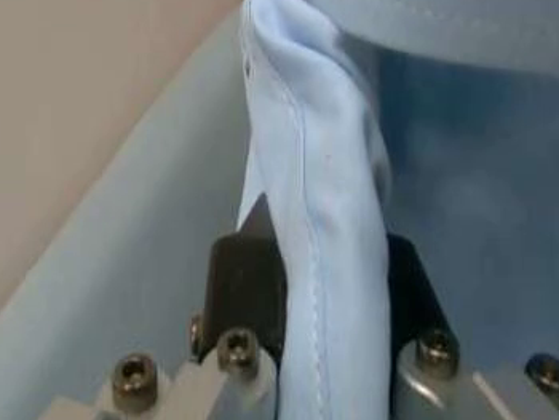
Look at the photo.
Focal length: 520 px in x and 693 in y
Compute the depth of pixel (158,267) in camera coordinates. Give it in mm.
597 mm
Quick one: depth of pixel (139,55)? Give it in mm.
735 mm
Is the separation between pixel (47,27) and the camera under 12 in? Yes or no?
no
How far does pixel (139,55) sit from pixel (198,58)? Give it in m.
0.088 m
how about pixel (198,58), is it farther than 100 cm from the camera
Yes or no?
no
